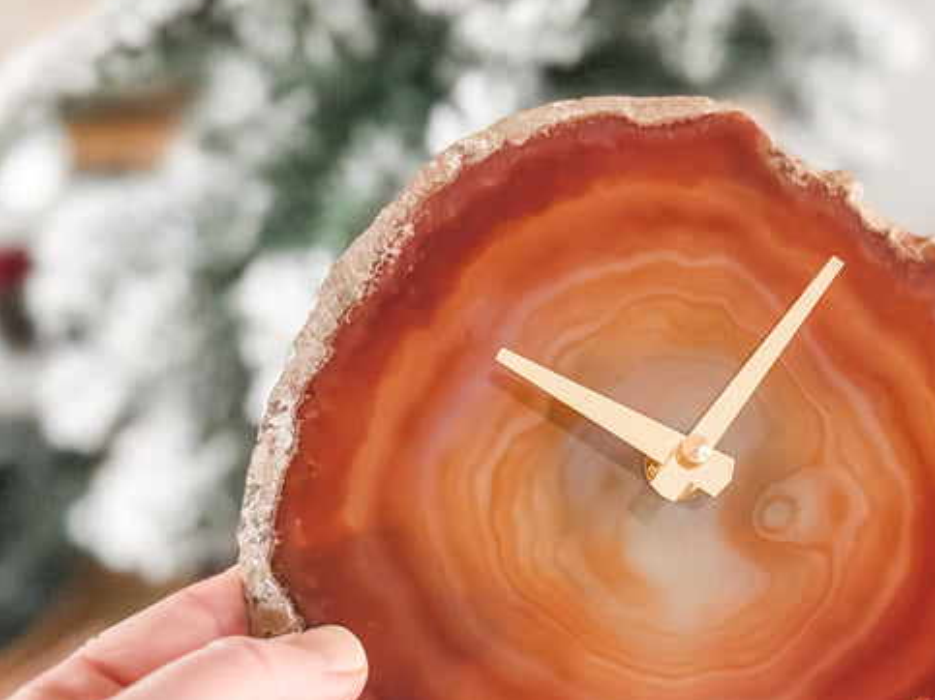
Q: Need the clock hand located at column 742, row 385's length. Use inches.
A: 1.9 inches
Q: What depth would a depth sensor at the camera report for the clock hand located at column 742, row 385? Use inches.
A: 11.9 inches
